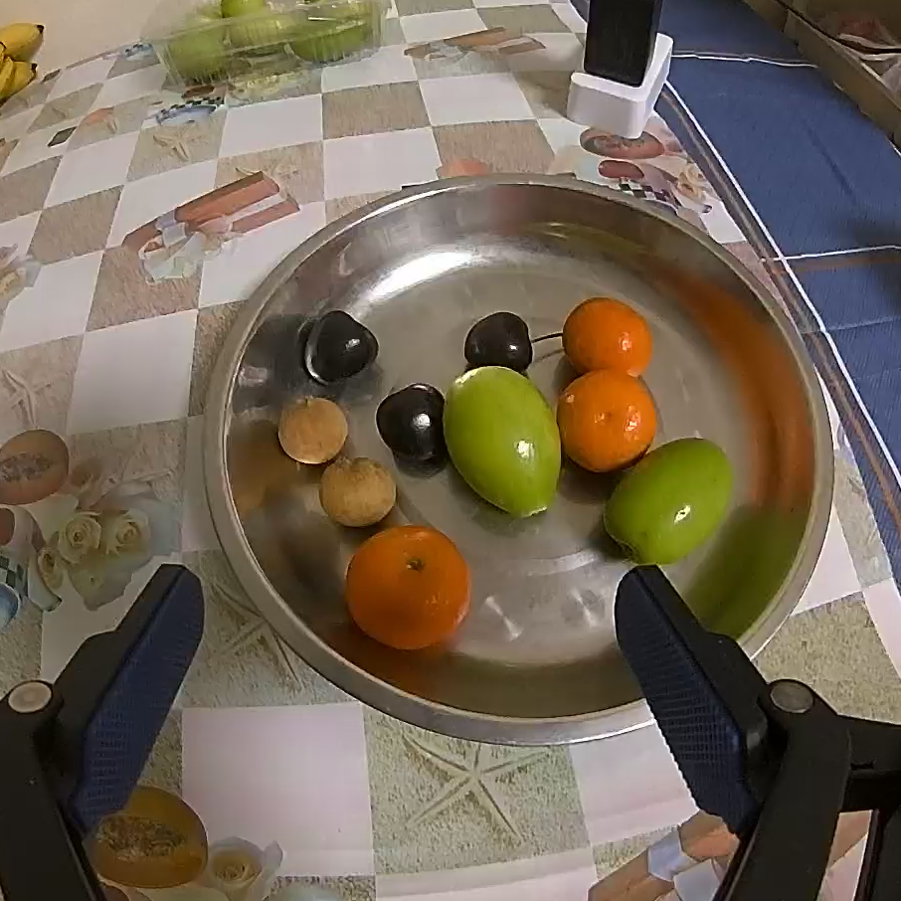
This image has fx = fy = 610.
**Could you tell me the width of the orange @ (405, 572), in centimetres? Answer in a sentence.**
For the orange @ (405, 572), the width is 3.9 centimetres.

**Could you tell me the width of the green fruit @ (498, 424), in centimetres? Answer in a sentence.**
For the green fruit @ (498, 424), the width is 3.8 centimetres.

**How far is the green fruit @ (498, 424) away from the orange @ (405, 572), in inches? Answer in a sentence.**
The orange @ (405, 572) lies at a distance from the green fruit @ (498, 424) of about 2.3 inches.

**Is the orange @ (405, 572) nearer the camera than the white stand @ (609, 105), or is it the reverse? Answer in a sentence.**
Of the white stand @ (609, 105) and the orange @ (405, 572), the one nearer the lens is the orange.

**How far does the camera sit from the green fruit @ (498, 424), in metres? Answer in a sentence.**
From where the picture was taken, the green fruit @ (498, 424) is about 0.204 metres away.

